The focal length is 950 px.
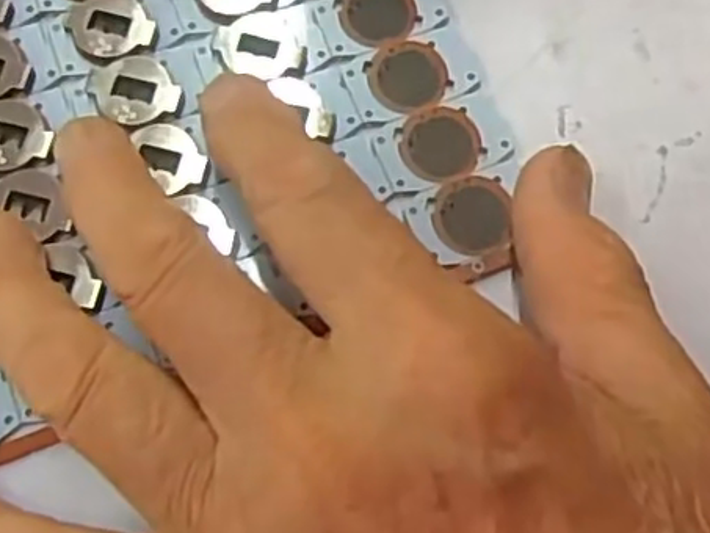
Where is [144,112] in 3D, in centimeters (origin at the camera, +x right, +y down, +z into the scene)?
(-4.7, -3.5, 20.9)

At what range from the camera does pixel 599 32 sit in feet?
0.74

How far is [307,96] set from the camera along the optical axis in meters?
0.21

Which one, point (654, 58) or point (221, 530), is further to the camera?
point (654, 58)

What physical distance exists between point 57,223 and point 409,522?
0.347 feet

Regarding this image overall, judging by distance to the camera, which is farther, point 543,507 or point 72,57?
point 72,57

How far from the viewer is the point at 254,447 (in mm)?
147

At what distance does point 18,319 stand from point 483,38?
0.406 feet

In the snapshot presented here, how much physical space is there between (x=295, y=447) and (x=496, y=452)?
29mm

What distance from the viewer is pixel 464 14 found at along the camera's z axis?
0.23 metres

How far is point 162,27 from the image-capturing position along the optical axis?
0.719ft

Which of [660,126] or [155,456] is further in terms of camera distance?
[660,126]

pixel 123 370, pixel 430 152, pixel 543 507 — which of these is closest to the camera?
pixel 543 507

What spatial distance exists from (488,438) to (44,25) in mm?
146

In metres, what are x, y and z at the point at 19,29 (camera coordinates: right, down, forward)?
(-0.079, -0.056, 0.217)

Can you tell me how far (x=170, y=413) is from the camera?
15.8cm

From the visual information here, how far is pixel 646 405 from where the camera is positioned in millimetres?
165

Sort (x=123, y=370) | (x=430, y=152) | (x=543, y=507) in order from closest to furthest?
(x=543, y=507), (x=123, y=370), (x=430, y=152)

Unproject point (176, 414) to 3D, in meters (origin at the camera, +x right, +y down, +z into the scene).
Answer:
(-0.030, 0.024, 0.158)

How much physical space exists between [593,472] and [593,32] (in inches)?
4.78

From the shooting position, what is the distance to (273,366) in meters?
0.15

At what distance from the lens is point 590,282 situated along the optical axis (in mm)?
184

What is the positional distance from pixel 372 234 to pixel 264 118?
0.140 ft
